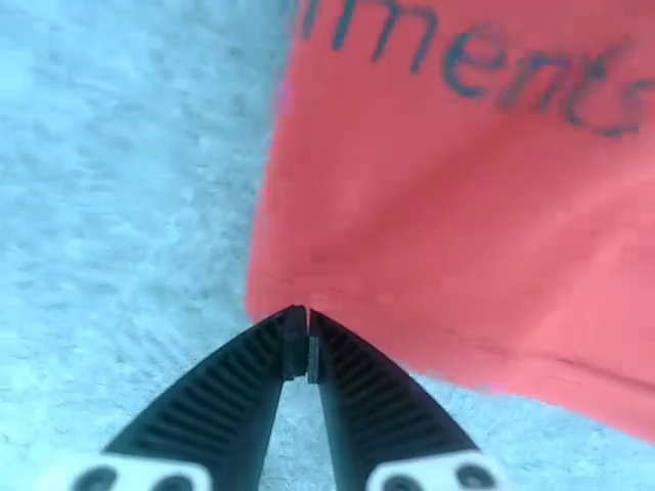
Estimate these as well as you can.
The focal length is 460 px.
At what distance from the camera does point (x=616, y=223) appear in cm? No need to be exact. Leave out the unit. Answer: 12
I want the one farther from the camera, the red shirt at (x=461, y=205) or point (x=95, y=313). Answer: point (x=95, y=313)
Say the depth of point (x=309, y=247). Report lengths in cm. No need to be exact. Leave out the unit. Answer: 14
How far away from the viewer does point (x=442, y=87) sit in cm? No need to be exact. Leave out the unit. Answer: 11
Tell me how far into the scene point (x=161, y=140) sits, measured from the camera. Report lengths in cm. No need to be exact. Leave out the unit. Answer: 13
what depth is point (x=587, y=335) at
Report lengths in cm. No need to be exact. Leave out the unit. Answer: 14
